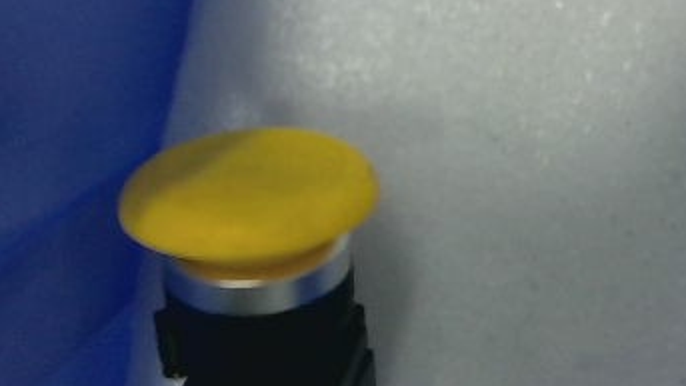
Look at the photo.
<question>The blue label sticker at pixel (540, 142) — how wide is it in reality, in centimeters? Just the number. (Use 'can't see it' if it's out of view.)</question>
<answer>can't see it</answer>
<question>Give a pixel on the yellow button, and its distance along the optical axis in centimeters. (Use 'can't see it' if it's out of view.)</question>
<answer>(249, 197), 13.7 cm</answer>
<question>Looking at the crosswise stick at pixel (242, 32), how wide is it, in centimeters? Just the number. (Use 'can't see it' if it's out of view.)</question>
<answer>can't see it</answer>
